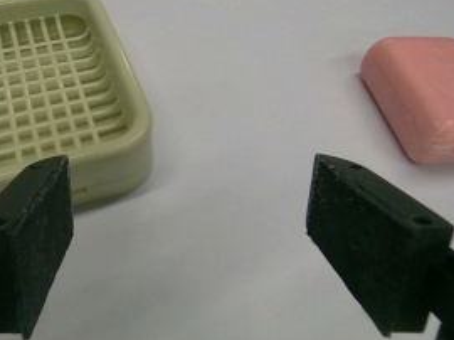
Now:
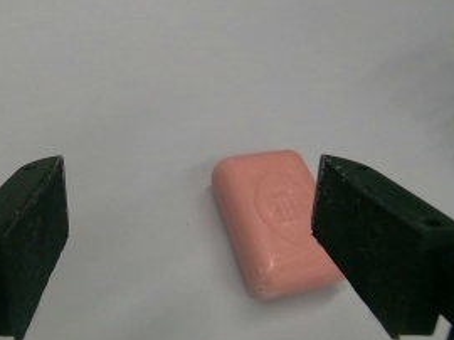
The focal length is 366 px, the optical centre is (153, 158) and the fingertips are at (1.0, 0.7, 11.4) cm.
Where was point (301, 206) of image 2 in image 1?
out of view
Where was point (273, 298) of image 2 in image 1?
[437, 162]
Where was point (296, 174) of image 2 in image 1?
out of view
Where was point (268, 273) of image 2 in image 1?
[444, 127]
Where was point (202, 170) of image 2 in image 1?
[348, 60]
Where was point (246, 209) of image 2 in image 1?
[413, 77]
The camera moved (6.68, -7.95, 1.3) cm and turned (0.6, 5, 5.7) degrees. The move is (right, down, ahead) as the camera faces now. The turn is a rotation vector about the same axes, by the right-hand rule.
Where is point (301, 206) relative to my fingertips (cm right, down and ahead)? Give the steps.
In image 1: out of view, so can't triangulate
Depth ≈ 19.0 cm
Right of the camera = (x - centre x) · depth / focal length = (301 - 153) · 19.0 / 366 = 7.7 cm
Down from the camera = (y - centre y) · depth / focal length = (206 - 158) · 19.0 / 366 = 2.5 cm
Offset = (right, down, depth) - fingertips = (7.7, 2.5, 19.0) - (1.0, 0.7, 11.4) = (6.7, 1.8, 7.6) cm
Would closing now pinch that exact spot? no
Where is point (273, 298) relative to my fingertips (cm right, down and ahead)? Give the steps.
In image 1: (437, 162)
Lens distortion: small
Corrected for the turn = (437, 162) rotated by (-0.6, -5, -5.7) degrees = (388, 140)
Shift in y = 140 - 298 = -158 px
Pixels from centre = 140 - 158 = -18 px
Depth = (focal length · move down - pixels from centre · move ahead) / shift = (366 · (-7.95) - (-18) · 1.3) / (-158) = (-2909.7 - (-23.4)) / (-158) = -2886.3 / (-158) = 18.3 cm
Right of the camera = (x - centre x) · depth / focal length = (273 - 153) · 18.3 / 366 = 6.0 cm
Down from the camera = (y - centre y) · depth / focal length = (298 - 158) · 18.3 / 366 = 7.0 cm
Offset = (right, down, depth) - fingertips = (6.0, 7.0, 18.3) - (1.0, 0.7, 11.4) = (5.0, 6.3, 6.9) cm
Would closing now pinch that exact spot? no
